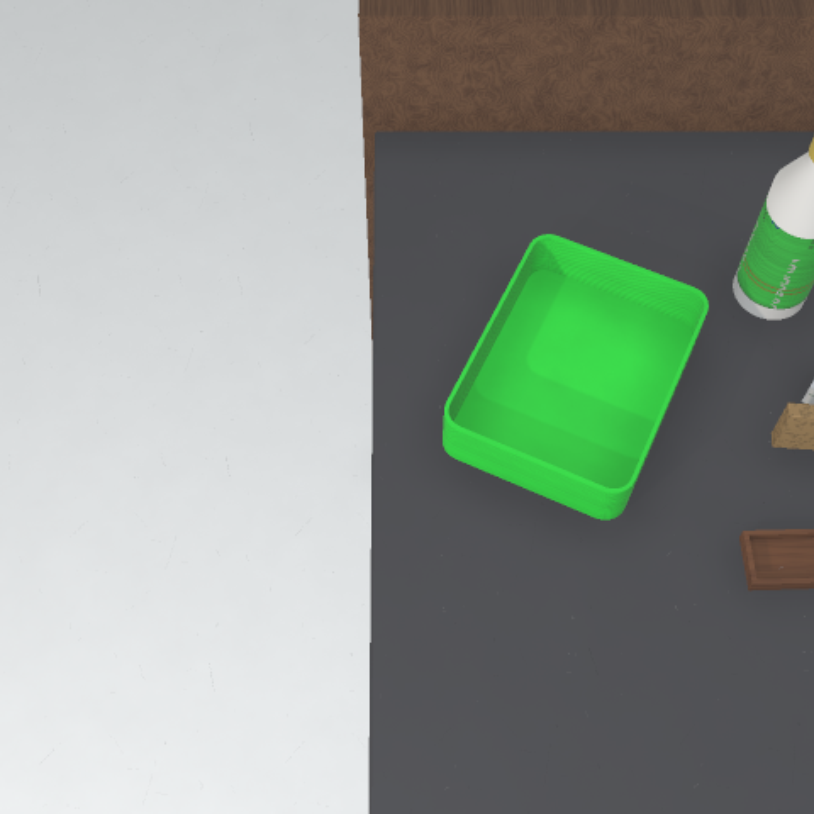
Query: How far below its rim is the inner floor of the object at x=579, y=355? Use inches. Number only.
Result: 1.7
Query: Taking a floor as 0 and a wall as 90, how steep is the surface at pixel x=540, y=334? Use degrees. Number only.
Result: 0
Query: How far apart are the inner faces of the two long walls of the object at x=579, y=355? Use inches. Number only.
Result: 5.4
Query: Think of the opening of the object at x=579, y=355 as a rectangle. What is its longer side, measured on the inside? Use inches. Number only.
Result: 7.2
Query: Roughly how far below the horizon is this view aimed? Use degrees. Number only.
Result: 61
